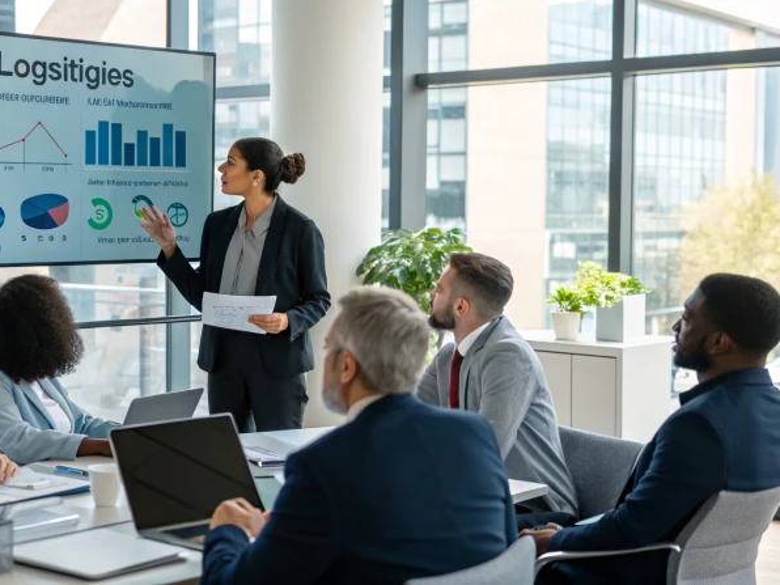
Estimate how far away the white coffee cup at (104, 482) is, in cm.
261.9
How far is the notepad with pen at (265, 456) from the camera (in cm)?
312.1
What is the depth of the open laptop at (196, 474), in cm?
244.3
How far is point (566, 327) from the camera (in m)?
5.969
